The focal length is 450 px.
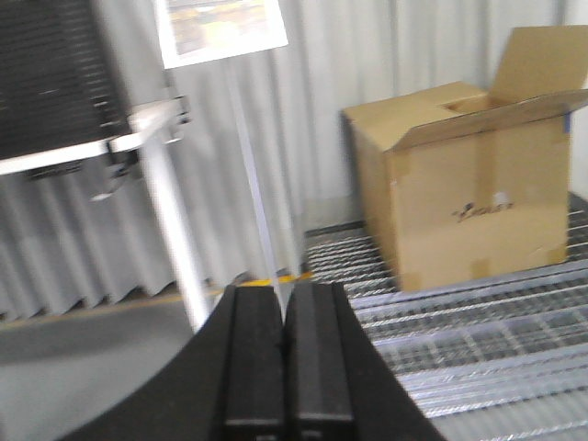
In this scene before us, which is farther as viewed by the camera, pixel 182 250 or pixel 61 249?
pixel 61 249

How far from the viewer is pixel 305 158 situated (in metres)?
1.876

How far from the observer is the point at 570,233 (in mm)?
1501

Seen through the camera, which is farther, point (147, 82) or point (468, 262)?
point (147, 82)

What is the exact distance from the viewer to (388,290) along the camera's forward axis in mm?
1405

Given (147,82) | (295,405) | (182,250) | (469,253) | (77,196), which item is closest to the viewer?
(295,405)

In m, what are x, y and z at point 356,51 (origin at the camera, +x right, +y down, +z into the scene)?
(0.276, -0.566, 1.733)

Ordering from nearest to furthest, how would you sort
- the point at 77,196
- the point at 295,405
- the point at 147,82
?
the point at 295,405, the point at 147,82, the point at 77,196

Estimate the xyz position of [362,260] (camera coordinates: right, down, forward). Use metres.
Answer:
(0.280, 0.212, 1.607)

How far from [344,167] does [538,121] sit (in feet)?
2.715

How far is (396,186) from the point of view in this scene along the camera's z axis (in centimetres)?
122.8

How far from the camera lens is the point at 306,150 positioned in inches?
73.58

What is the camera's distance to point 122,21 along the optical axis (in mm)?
1484

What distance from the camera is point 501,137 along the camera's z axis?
3.909 feet

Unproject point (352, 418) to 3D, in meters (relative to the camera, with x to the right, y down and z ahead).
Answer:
(0.011, 0.035, 0.073)

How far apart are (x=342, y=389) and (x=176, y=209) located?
4.390 ft

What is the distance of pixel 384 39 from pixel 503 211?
2.665 ft

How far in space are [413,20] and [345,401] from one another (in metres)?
1.827

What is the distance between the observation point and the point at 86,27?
3.179 feet

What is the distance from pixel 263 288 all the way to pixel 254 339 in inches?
0.83

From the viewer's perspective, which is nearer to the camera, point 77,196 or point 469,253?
point 469,253

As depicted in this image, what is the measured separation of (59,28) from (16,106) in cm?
20.3

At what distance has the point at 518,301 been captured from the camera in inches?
51.73
